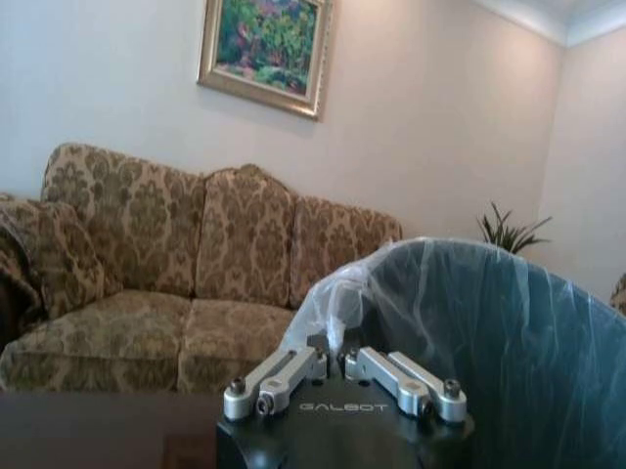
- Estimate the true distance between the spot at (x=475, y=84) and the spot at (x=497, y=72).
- about 0.24m
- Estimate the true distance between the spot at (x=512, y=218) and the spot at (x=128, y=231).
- about 2.98m
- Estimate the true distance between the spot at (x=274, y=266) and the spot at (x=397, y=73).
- about 1.45m
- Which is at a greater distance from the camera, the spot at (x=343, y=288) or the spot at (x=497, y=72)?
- the spot at (x=497, y=72)
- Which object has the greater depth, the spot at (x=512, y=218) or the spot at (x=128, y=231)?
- the spot at (x=512, y=218)
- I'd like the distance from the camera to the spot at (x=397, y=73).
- about 2.39m
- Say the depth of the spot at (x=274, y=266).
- about 1.87m
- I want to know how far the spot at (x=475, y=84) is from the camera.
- about 2.61m
